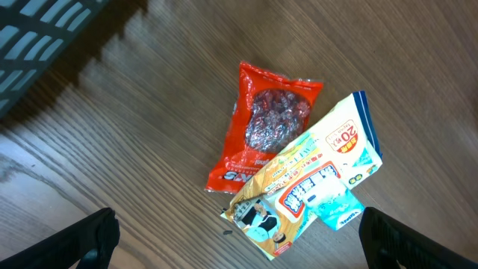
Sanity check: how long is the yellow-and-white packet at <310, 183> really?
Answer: That's around 0.203 m.
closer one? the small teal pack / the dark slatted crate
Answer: The dark slatted crate is closest.
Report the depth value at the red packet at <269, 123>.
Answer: About 0.276 m from the camera.
